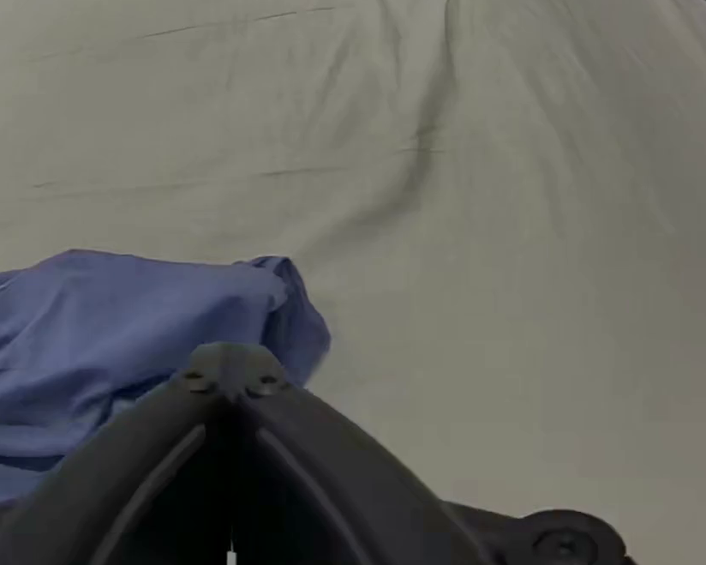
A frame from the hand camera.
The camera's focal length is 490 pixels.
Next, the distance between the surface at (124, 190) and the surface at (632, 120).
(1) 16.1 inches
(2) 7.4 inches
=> 1
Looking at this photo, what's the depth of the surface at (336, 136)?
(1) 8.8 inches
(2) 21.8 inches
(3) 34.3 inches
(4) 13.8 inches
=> 4
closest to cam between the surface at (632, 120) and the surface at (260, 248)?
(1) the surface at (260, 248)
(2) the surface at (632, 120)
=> 1
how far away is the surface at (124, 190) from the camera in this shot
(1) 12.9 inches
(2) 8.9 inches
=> 1
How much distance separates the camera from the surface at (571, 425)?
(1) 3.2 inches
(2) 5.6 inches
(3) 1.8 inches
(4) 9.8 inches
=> 4
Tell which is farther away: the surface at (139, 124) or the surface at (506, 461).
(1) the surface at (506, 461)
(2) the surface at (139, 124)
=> 2
